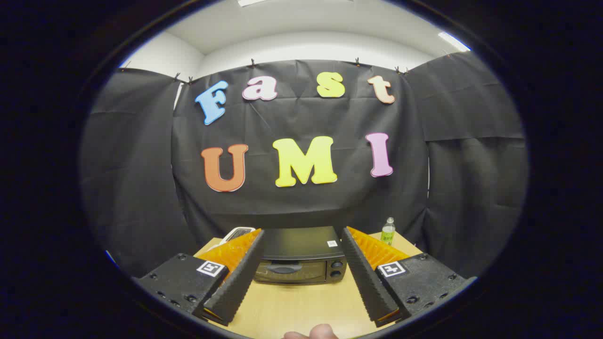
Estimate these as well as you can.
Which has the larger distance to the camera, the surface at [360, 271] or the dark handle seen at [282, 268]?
the dark handle seen at [282, 268]
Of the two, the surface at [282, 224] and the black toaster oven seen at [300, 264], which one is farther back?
the surface at [282, 224]
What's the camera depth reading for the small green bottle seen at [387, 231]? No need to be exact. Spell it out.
fifty-one centimetres
